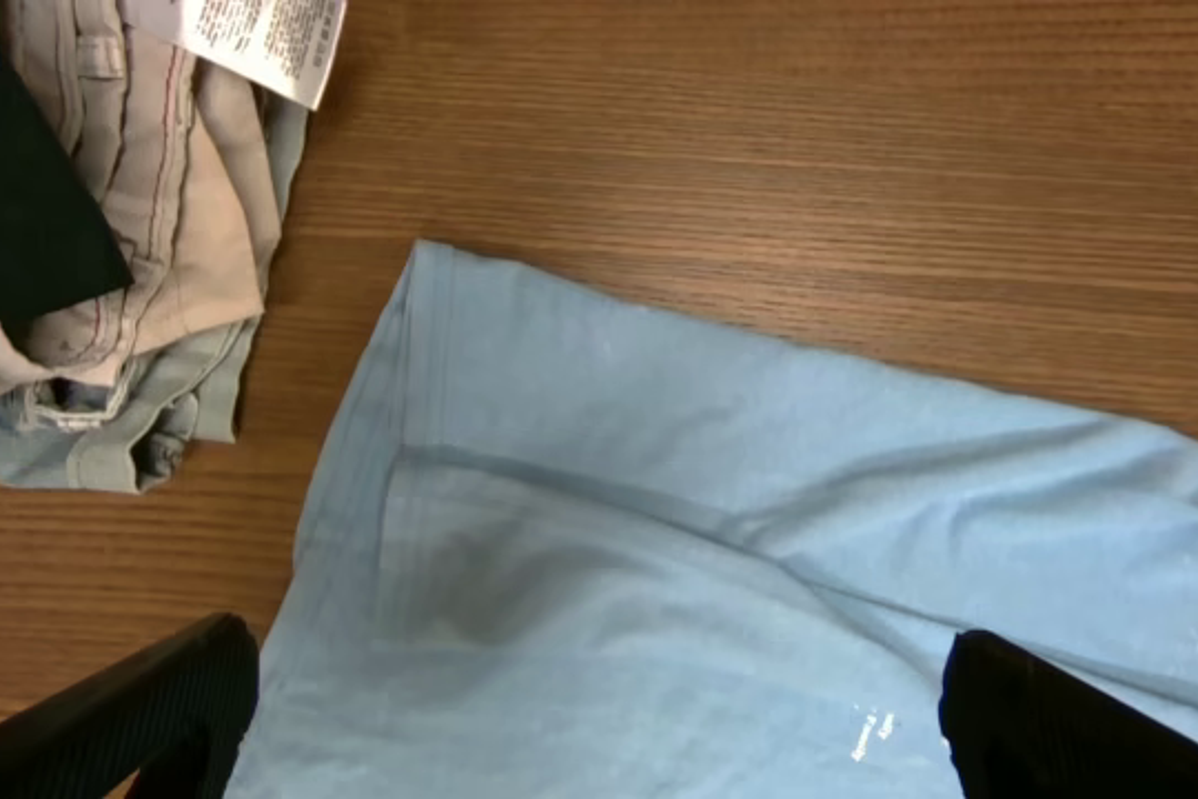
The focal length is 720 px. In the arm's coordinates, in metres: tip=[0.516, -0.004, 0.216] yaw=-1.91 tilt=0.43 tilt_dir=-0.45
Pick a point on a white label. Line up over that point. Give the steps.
White label: pixel (269, 36)
Spot straight below the gripper: (575, 466)
Offset right in the picture ≈ -0.102 m
Offset up in the picture ≈ 0.148 m
Picture right, in the arm's axes = (cos(yaw), sin(yaw)) = (cos(-1.91), sin(-1.91)) = (-0.333, -0.943)
Picture up, in the arm's axes = (-sin(yaw), cos(yaw)) = (0.943, -0.333)
Move = offset right * picture right + offset up * picture up = -0.102 * (-0.333, -0.943) + 0.148 * (0.943, -0.333) = (0.174, 0.047) m
New position = tip + move = (0.516, -0.004) + (0.174, 0.047) = (0.690, 0.043) m
Length of the move = sqrt(0.174^2 + 0.047^2) = 0.180 m
Lined up already (within 0.02 m)? 0.180 >= 0.02, so no
